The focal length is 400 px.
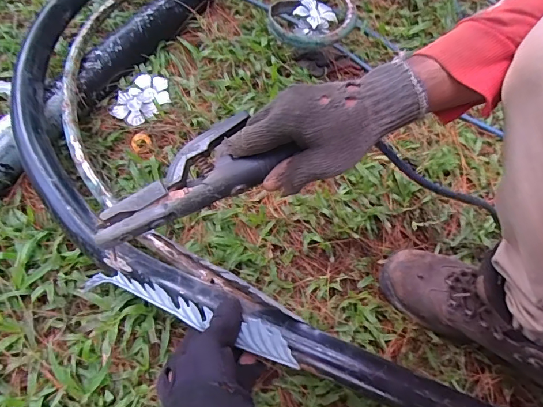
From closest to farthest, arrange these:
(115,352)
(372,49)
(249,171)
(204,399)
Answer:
(204,399), (249,171), (115,352), (372,49)

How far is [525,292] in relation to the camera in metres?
0.409

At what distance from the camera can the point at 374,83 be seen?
35.5 cm

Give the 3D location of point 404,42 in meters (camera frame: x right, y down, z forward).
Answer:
(0.310, -0.373, 0.921)

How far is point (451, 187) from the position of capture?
70.2cm

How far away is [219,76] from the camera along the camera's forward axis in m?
0.780

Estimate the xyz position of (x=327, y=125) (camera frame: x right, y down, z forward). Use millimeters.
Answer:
(48, -67, 343)

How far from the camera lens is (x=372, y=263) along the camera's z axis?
60.5cm

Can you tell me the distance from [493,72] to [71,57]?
2.099ft

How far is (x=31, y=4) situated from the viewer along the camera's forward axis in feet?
2.860

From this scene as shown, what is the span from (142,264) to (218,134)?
0.177 metres

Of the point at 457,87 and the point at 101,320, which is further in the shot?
the point at 101,320

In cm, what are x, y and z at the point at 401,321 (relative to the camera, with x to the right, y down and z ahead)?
(18.3, 16.7, 55.8)

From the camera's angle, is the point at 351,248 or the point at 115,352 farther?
the point at 351,248

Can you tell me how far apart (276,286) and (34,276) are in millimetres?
329

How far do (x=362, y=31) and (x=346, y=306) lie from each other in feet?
2.172

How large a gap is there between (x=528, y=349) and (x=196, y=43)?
0.782 metres

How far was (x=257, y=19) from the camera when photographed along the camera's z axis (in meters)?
0.870

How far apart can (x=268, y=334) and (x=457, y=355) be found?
0.294 metres

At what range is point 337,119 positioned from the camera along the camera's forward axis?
1.129ft

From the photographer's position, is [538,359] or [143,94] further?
[143,94]

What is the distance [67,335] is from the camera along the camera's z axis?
50.2cm

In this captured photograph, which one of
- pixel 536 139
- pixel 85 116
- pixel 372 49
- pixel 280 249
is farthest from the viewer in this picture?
pixel 372 49
